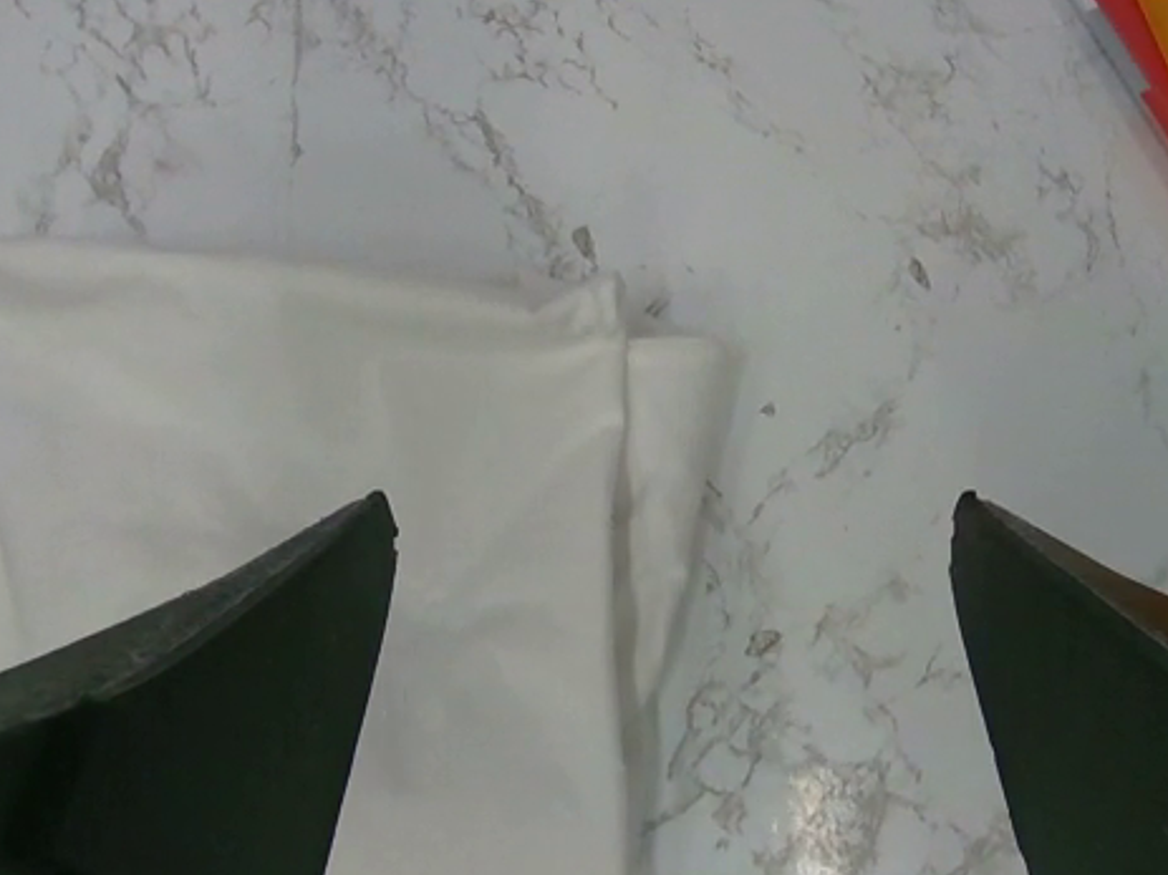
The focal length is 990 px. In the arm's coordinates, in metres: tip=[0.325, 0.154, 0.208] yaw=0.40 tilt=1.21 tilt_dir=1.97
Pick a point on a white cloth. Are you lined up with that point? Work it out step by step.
White cloth: pixel (145, 412)
Spot straight below the gripper: (678, 646)
Offset right in the picture ≈ -0.174 m
Offset up in the picture ≈ 0.073 m
Picture right, in the arm's axes = (cos(yaw), sin(yaw)) = (cos(0.40), sin(0.40)) = (0.921, 0.389)
Picture up, in the arm's axes = (-sin(yaw), cos(yaw)) = (-0.389, 0.921)
Move = offset right · picture right + offset up · picture up = -0.174 · (0.921, 0.389) + 0.073 · (-0.389, 0.921) = (-0.189, 0.000) m
New position = tip + move = (0.325, 0.154) + (-0.189, 0.000) = (0.136, 0.154) m
Length of the move = √((-0.189)² + 0.000²) = 0.189 m
Lined up (within 0.02 m)? 0.189 ≥ 0.02, so no
